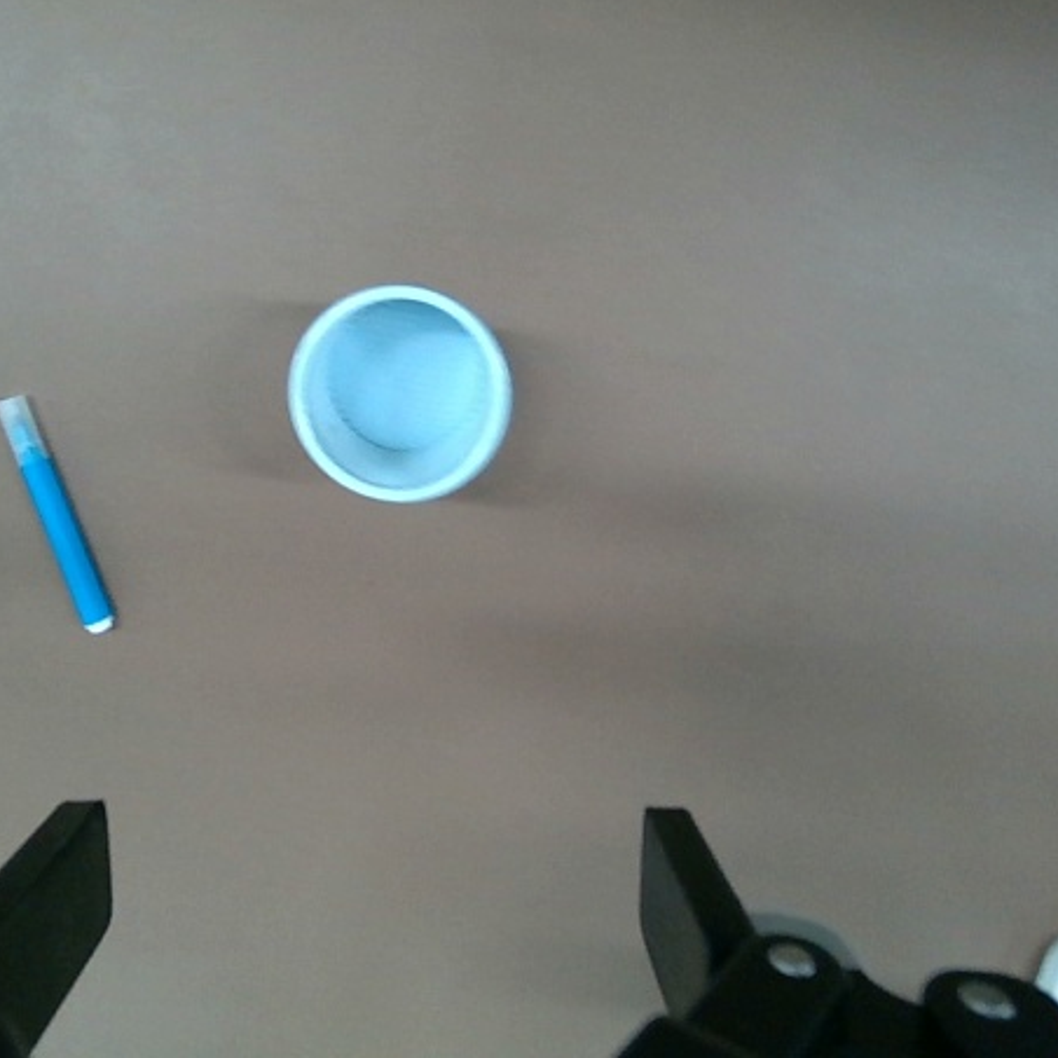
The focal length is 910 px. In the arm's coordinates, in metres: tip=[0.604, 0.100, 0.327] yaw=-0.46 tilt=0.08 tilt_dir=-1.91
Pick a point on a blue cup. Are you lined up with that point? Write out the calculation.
Blue cup: at (399, 396)
Going straight down, the gripper lands at: (413, 492)
Error right in the picture ≈ -0.007 m
Error up in the picture ≈ 0.051 m
Picture right, in the arm's axes = (cos(yaw), sin(yaw)) = (cos(-0.46), sin(-0.46)) = (0.896, -0.444)
Picture up, in the arm's axes = (-sin(yaw), cos(yaw)) = (0.444, 0.896)
Move = error right × picture right + error up × picture up = -0.007 × (0.896, -0.444) + 0.051 × (0.444, 0.896) = (0.016, 0.049) m
Goal = tip + move = (0.604, 0.100) + (0.016, 0.049) = (0.620, 0.149) m
Length of the move = √(0.016² + 0.049²) = 0.052 m
Lined up (within 0.02 m)? 0.052 ≥ 0.02, so no
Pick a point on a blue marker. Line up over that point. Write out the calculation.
Blue marker: at (57, 516)
Going straight down, the gripper lands at: (413, 492)
Error right in the picture ≈ -0.187 m
Error up in the picture ≈ -0.009 m
Picture right, in the arm's axes = (cos(yaw), sin(yaw)) = (cos(-0.46), sin(-0.46)) = (0.896, -0.444)
Picture up, in the arm's axes = (-sin(yaw), cos(yaw)) = (0.444, 0.896)
Move = error right × picture right + error up × picture up = -0.187 × (0.896, -0.444) + (-0.009) × (0.444, 0.896) = (-0.172, 0.075) m
Goal = tip + move = (0.604, 0.100) + (-0.172, 0.075) = (0.432, 0.175) m
Length of the move = √((-0.172)² + 0.075²) = 0.188 m
Lined up to begin with (within 0.02 m)? 0.188 ≥ 0.02, so no
